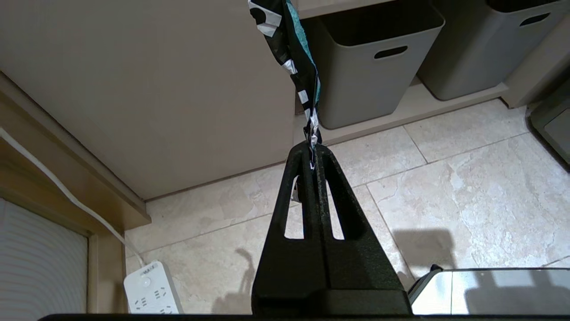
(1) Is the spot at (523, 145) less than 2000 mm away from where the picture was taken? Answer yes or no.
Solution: Yes.
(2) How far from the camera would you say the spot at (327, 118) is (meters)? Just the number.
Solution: 0.761
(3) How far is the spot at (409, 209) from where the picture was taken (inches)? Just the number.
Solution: 28.7
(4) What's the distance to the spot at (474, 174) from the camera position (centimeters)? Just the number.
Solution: 78.0
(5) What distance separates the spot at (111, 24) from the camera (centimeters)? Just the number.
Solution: 35.6
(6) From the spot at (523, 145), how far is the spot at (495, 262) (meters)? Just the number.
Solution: 0.381
